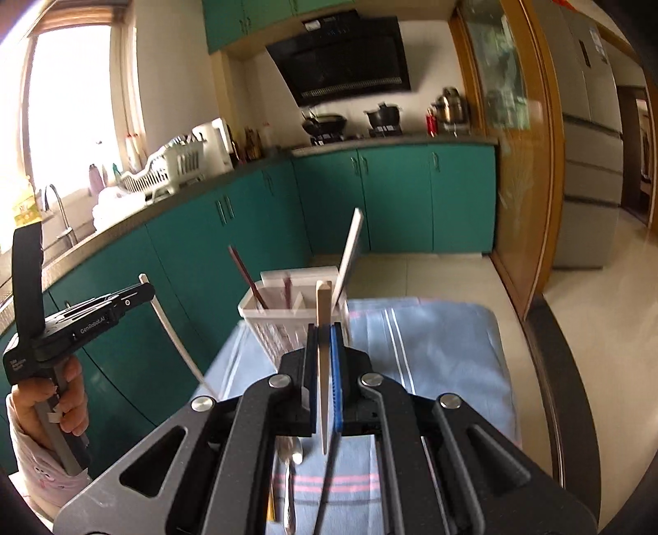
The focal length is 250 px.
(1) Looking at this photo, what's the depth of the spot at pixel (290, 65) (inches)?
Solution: Depth: 53.6 in.
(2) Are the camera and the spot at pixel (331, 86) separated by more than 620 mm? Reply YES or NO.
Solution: YES
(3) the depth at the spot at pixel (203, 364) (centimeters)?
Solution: Looks like 83.0 cm.
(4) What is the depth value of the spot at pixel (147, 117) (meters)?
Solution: 0.977 m or so.
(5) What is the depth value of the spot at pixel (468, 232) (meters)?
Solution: About 1.429 m.
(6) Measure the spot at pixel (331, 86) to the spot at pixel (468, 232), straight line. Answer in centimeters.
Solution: Approximately 141.2 cm.
